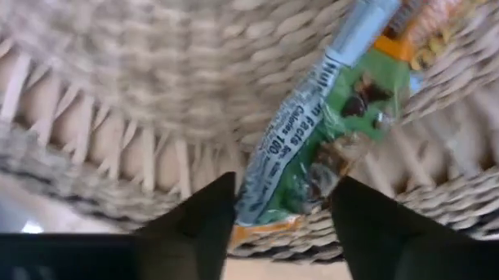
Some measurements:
**What depth does the camera see the wicker tray @ x=114, y=89 at? (Unit: meters)**
about 0.111 metres

**Work out how far the green-wrapped granola bar @ x=320, y=143 is from the camera's viewpoint. (Unit: meters)**
about 0.078 metres

**closer to camera: pixel x=489, y=54 or pixel x=460, y=213?**
pixel x=489, y=54

**So how far away from us is pixel x=131, y=129 in this picture? (Unit: meters)**
about 0.117 metres

**distance from camera to pixel x=310, y=117? (Unit: meters)**
about 0.077 metres

**Where along the depth axis is pixel x=143, y=14, counting from the camera? (Unit: meters)**
about 0.098 metres

**Range to pixel x=217, y=48? (Unit: meters)**
about 0.098 metres

**Could you work out the distance between the green-wrapped granola bar @ x=320, y=143 and the wicker tray @ x=114, y=89? (Unit: meters)**
about 0.087 metres

